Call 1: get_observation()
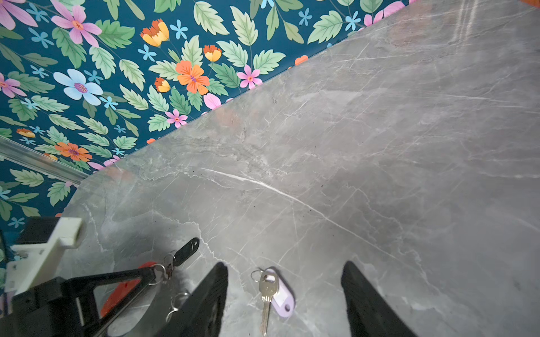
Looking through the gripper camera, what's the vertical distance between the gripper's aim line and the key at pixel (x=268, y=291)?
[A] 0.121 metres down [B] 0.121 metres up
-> [A]
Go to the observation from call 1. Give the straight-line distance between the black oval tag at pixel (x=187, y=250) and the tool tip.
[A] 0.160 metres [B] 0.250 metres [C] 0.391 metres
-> [B]
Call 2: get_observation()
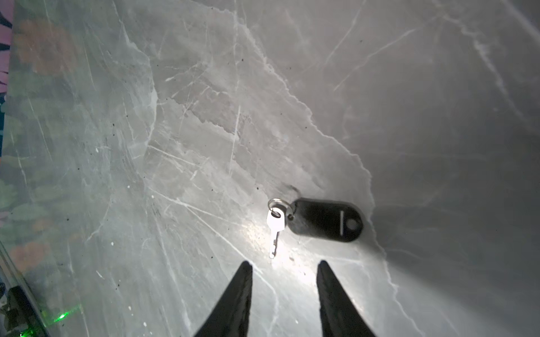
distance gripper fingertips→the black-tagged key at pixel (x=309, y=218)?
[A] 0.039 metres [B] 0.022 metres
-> [A]
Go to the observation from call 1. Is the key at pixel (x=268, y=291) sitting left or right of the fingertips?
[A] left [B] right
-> [A]
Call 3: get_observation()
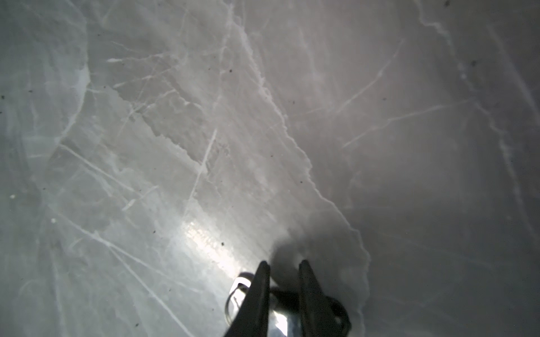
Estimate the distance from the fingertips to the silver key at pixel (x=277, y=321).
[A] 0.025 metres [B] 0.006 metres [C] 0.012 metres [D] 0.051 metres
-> [A]
